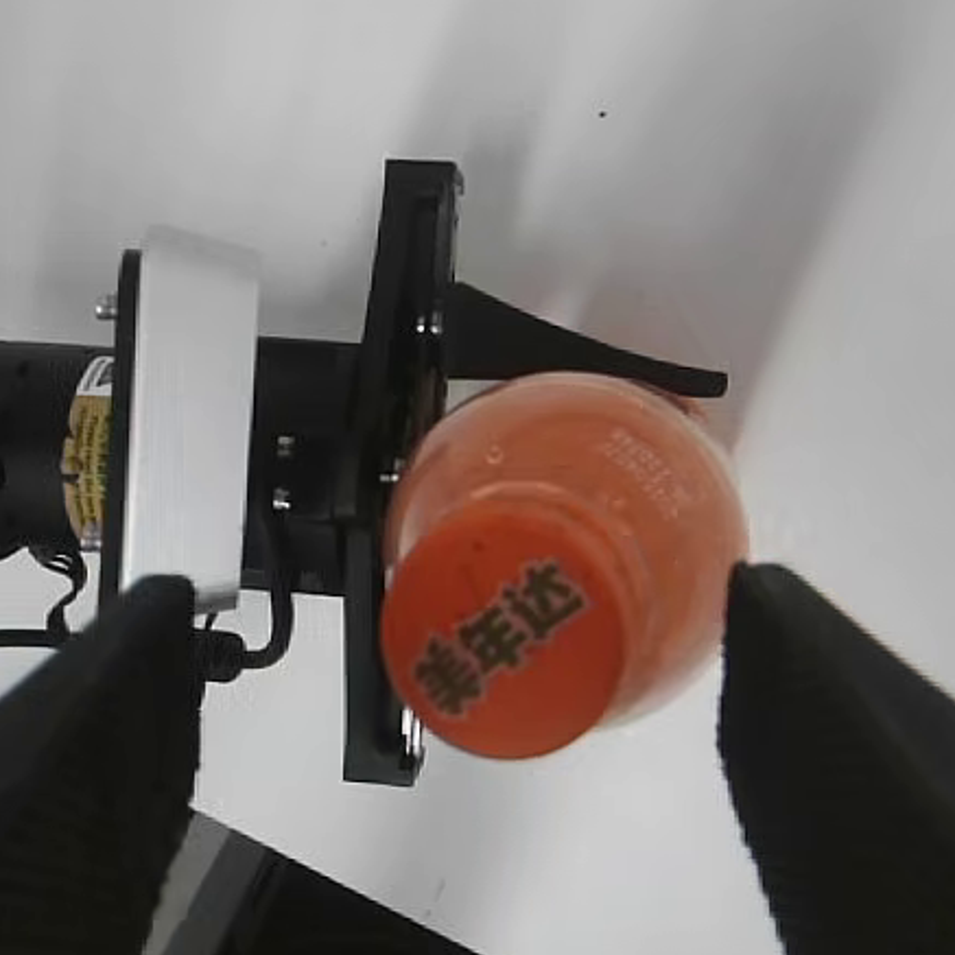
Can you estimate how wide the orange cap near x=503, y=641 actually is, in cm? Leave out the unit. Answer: 2.9
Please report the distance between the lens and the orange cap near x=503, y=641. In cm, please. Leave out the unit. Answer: 12.0
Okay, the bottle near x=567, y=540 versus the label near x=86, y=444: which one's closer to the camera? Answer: bottle
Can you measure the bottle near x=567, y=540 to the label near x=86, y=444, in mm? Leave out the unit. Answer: 177
